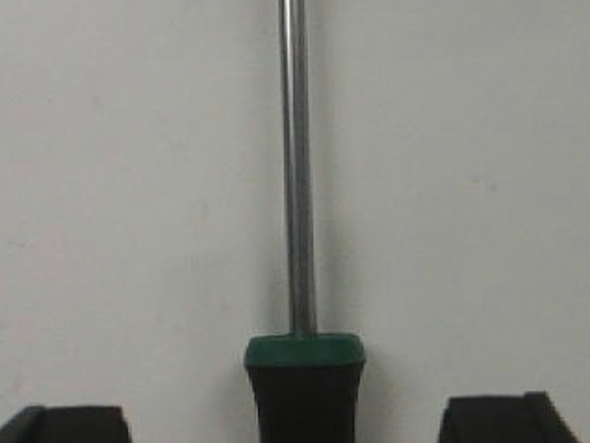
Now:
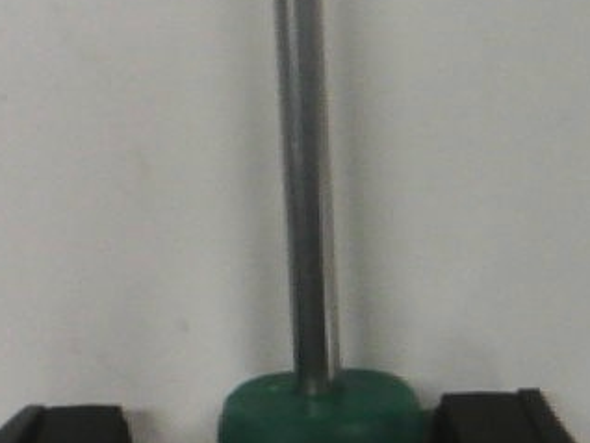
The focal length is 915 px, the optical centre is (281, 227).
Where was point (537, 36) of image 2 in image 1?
[440, 145]
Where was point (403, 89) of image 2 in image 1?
[365, 172]
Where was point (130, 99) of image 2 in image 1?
[211, 174]
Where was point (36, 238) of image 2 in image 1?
[152, 252]
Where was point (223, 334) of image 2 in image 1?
[258, 312]
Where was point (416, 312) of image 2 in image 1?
[372, 301]
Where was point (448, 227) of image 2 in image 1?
[391, 251]
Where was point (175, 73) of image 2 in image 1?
[237, 160]
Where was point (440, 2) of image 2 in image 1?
[386, 125]
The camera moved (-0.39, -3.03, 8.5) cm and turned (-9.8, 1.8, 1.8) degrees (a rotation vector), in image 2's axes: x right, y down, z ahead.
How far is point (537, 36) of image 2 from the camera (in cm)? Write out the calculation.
In image 1: (440, 145)
Lens distortion: small
Corrected for the turn = (440, 145) rotated by (9.8, -1.8, -1.8) degrees = (410, -21)
Disparity in x = 410 - 537 = -127 px
Pixels from centre = 410 - 281 = 129 px
Depth = (focal length * move right - pixels from centre * move ahead) / disparity = (915 * (-0.39) - 129 * 8.5) / (-127) = (-356.85 - 1096.5) / (-127) = -1453.35 / (-127) = 11.4 cm
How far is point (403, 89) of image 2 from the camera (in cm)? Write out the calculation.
In image 1: (365, 172)
Lens distortion: small
Corrected for the turn = (365, 172) rotated by (9.8, -1.8, -1.8) degrees = (333, 10)
Disparity in y = 10 - 89 = -79 px
Pixels from centre = 10 - 227 = -217 px
Depth = (focal length * move down - pixels from centre * move ahead) / disparity = (915 * (-3.03) - (-217) * 8.5) / (-79) = (-2772.45 - (-1844.5)) / (-79) = -927.95 / (-79) = 11.7 cm
